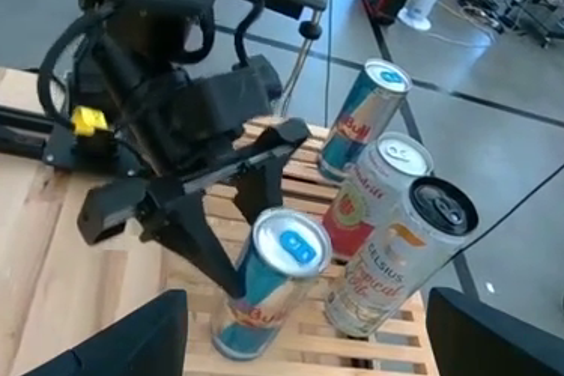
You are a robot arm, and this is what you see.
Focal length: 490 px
What's the distance from my viewpoint to the red can at pixel (396, 161)?
(1) 20.4 centimeters (2) 42.6 centimeters
2
How far does the camera sit from the white can at pixel (412, 244)?
(1) 144.0 centimeters (2) 34.1 centimeters (3) 55.1 centimeters (4) 89.1 centimeters
2
I'm curious how wide the white can at pixel (412, 244) is.
(1) 5.1 centimeters (2) 3.1 centimeters
1
